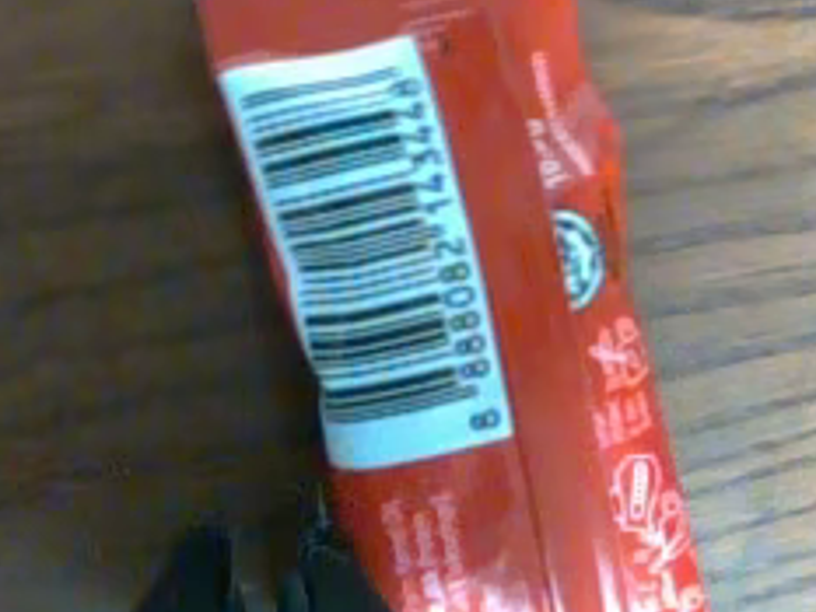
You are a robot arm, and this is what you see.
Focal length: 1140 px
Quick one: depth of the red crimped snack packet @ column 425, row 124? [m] 0.086 m.
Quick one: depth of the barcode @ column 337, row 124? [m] 0.086 m.
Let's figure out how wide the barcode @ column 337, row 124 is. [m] 0.014 m.
